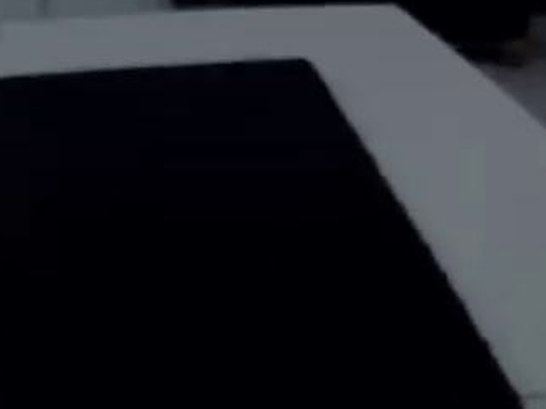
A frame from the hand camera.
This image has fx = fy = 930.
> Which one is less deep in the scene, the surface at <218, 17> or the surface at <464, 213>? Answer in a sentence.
From the camera's viewpoint, the closer of the surface at <218, 17> and the surface at <464, 213> is the surface at <464, 213>.
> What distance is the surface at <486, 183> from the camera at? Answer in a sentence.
Judging by eye, the surface at <486, 183> is 67.5 centimeters from the camera.
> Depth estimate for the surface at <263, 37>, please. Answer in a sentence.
Looking through the camera, the surface at <263, 37> is about 101.4 centimeters away.
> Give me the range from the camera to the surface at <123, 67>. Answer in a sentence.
The distance from the camera to the surface at <123, 67> comes out to 90.8 centimeters.
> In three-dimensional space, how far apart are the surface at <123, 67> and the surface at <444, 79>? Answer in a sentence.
The straight-line distance between the surface at <123, 67> and the surface at <444, 79> is 31.8 centimeters.
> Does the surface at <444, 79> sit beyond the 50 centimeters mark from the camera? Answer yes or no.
Yes.
